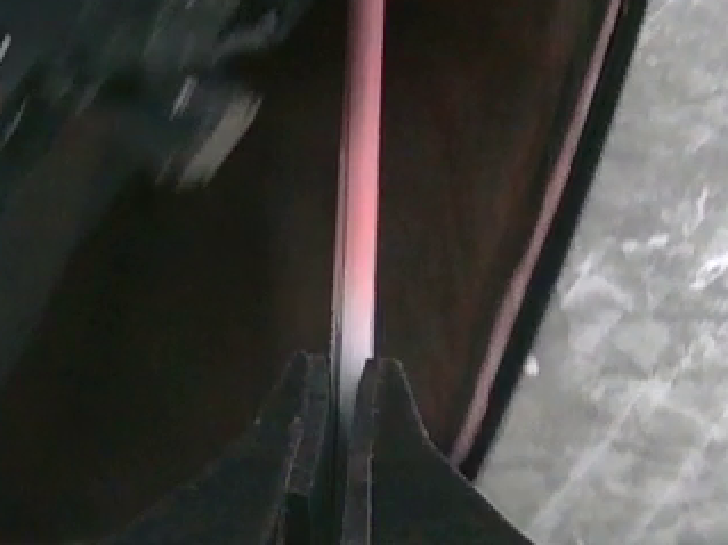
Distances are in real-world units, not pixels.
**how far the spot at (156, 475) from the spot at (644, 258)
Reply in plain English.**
About 21.7 cm, straight-line.

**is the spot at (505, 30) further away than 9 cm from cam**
Yes.

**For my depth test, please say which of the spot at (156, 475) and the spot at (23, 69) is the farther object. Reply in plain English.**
It would be the spot at (156, 475).

